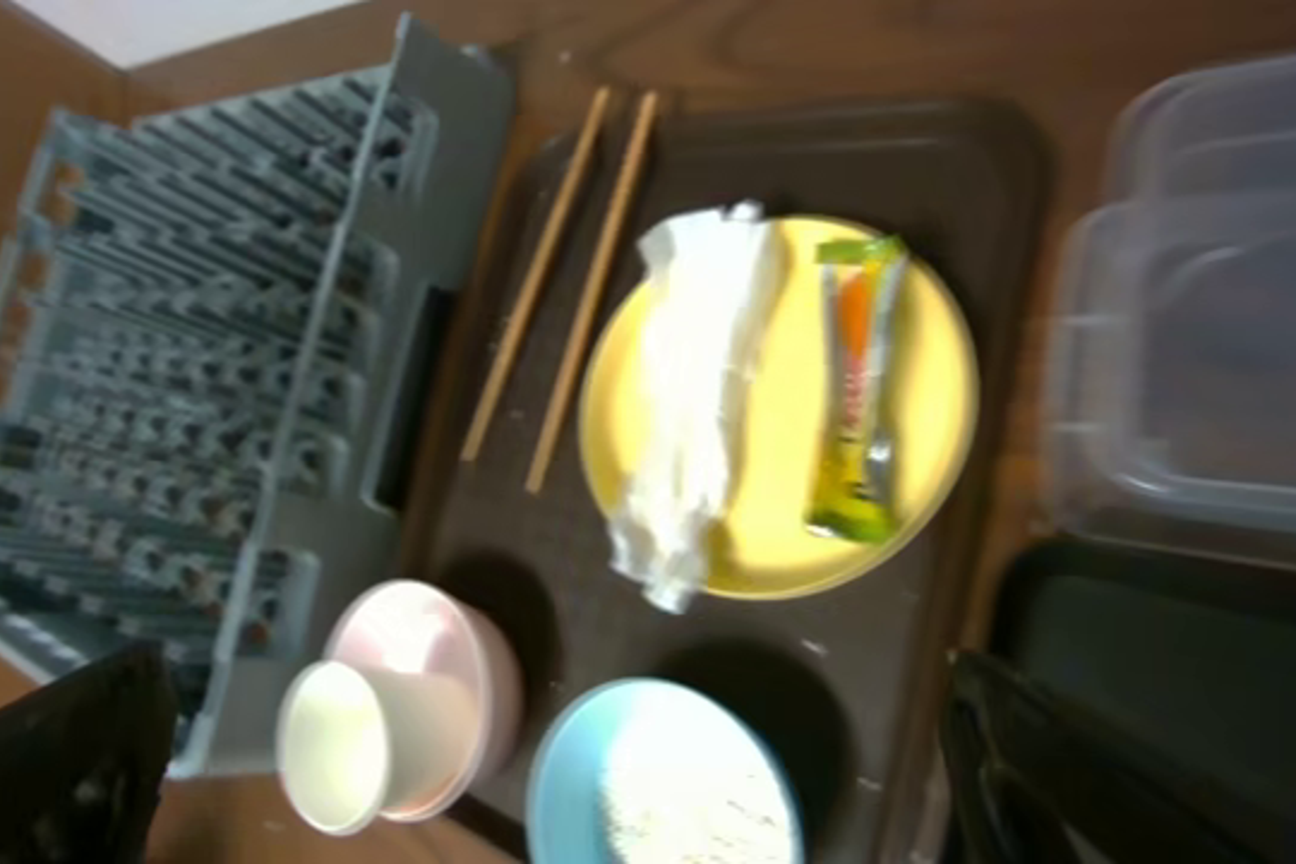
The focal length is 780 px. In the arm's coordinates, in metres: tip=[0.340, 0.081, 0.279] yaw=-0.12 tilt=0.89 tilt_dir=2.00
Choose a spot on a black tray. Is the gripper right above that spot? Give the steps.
Black tray: at (925, 169)
Where the gripper would land: (919, 684)
Offset right in the picture ≈ 0.033 m
Offset up in the picture ≈ 0.236 m
Picture right, in the arm's axes = (cos(yaw), sin(yaw)) = (cos(-0.12), sin(-0.12)) = (0.993, -0.120)
Picture up, in the arm's axes = (-sin(yaw), cos(yaw)) = (0.120, 0.993)
Move = offset right × picture right + offset up × picture up = 0.033 × (0.993, -0.120) + 0.236 × (0.120, 0.993) = (0.061, 0.230) m
New position = tip + move = (0.340, 0.081) + (0.061, 0.230) = (0.401, 0.311) m
Distance to move = √(0.061² + 0.230²) = 0.238 m
Lined up (within 0.02 m)? 0.238 ≥ 0.02, so no
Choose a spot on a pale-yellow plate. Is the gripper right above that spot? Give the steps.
Pale-yellow plate: at (776, 562)
Where the gripper would land: (919, 684)
Offset right in the picture ≈ -0.055 m
Offset up in the picture ≈ 0.054 m
Picture right, in the arm's axes = (cos(yaw), sin(yaw)) = (cos(-0.12), sin(-0.12)) = (0.993, -0.120)
Picture up, in the arm's axes = (-sin(yaw), cos(yaw)) = (0.120, 0.993)
Move = offset right × picture right + offset up × picture up = -0.055 × (0.993, -0.120) + 0.054 × (0.120, 0.993) = (-0.048, 0.060) m
New position = tip + move = (0.340, 0.081) + (-0.048, 0.060) = (0.292, 0.141) m
Distance to move = √((-0.048)² + 0.060²) = 0.077 m
Lined up (within 0.02 m)? 0.077 ≥ 0.02, so no
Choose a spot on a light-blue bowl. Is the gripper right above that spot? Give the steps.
Light-blue bowl: at (642, 704)
Where the gripper would land: (919, 684)
Offset right in the picture ≈ -0.115 m
Offset up in the picture ≈ -0.010 m
Picture right, in the arm's axes = (cos(yaw), sin(yaw)) = (cos(-0.12), sin(-0.12)) = (0.993, -0.120)
Picture up, in the arm's axes = (-sin(yaw), cos(yaw)) = (0.120, 0.993)
Move = offset right × picture right + offset up × picture up = -0.115 × (0.993, -0.120) + (-0.010) × (0.120, 0.993) = (-0.115, 0.004) m
New position = tip + move = (0.340, 0.081) + (-0.115, 0.004) = (0.225, 0.085) m
Distance to move = √((-0.115)² + 0.004²) = 0.115 m
Lined up (within 0.02 m)? 0.115 ≥ 0.02, so no
